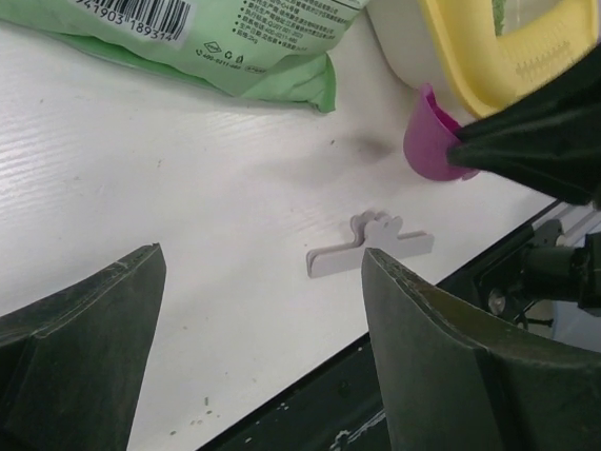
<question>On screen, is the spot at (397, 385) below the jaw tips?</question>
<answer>Yes.</answer>
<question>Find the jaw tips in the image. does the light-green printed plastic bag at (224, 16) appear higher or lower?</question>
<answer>The light-green printed plastic bag at (224, 16) is higher in the image.</answer>
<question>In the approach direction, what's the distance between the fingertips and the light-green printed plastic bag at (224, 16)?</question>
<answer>17.4 cm forward.</answer>
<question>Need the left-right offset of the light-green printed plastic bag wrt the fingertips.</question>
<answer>I'd say 2.9 cm left.</answer>
